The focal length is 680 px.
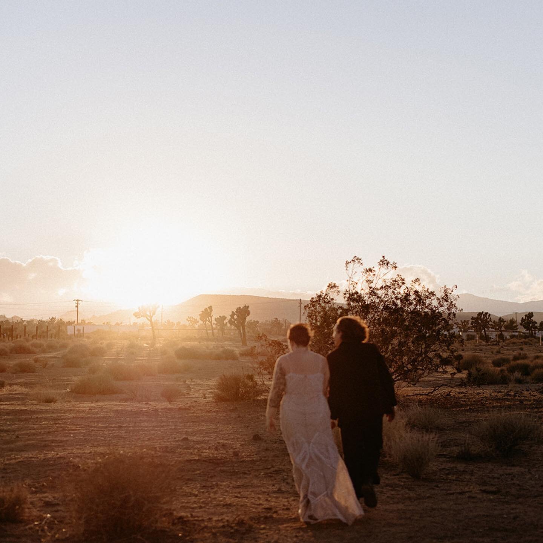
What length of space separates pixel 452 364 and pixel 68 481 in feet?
42.2

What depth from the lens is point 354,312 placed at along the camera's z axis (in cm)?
1739

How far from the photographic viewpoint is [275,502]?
8.30 metres

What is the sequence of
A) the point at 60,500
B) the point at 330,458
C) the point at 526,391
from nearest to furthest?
the point at 330,458, the point at 60,500, the point at 526,391

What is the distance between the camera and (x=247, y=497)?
8.64 meters

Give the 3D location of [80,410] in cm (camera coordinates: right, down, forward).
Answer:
(-513, 372, 1834)

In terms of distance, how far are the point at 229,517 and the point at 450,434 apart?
7.07 meters

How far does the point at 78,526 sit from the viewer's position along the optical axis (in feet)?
22.3

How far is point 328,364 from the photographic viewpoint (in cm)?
773

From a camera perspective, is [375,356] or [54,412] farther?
[54,412]

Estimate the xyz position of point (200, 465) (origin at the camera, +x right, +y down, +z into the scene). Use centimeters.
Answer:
(-113, 308, 1083)

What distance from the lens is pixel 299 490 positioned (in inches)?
276

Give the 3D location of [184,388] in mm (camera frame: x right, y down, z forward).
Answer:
(-3290, 4437, 25953)

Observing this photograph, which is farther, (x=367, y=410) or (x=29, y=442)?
(x=29, y=442)

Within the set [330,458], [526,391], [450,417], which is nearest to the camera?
[330,458]

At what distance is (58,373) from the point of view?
113 feet

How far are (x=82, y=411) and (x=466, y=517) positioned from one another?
12873 millimetres

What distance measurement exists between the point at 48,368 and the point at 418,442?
3134 centimetres

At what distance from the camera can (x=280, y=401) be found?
7.64m

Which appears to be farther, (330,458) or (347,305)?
(347,305)

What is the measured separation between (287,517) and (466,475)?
347 centimetres

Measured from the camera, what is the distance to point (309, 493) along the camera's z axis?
689 cm

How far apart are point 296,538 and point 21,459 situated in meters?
6.37
